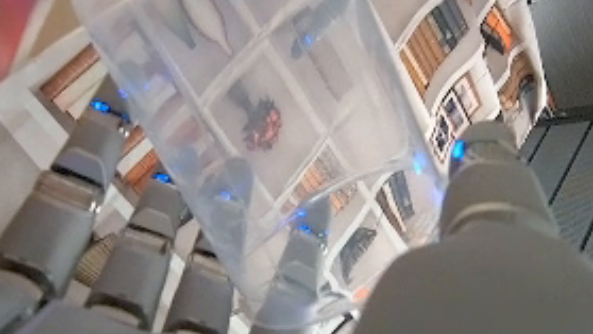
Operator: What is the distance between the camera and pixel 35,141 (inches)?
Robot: About 22.9in from the camera.
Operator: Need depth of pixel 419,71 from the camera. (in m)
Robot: Close to 1.002m.
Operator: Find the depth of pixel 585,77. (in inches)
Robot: Looks like 84.7in.
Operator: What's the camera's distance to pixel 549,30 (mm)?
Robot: Approximately 2116mm.
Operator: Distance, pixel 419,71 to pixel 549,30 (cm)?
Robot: Somewhere around 142.5cm.
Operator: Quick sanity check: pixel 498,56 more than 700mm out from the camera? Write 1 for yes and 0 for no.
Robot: 1
